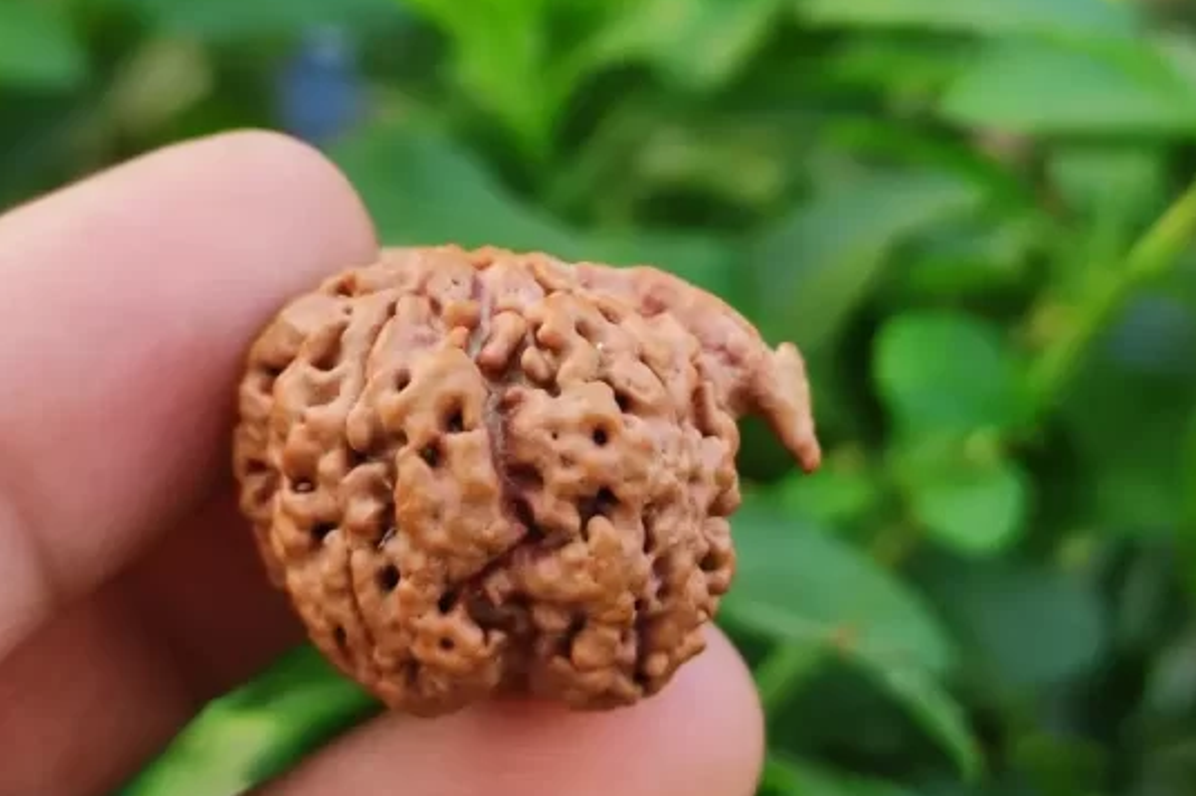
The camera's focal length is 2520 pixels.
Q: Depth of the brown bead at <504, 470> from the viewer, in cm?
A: Its depth is about 13.0 cm.
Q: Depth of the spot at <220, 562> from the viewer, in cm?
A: Its depth is about 15.5 cm.
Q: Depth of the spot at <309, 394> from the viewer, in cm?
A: Its depth is about 13.3 cm.
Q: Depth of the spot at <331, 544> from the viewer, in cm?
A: Its depth is about 13.1 cm.
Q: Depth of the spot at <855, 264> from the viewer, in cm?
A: Its depth is about 16.3 cm.
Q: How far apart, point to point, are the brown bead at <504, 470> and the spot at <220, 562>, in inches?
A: approx 1.3 in
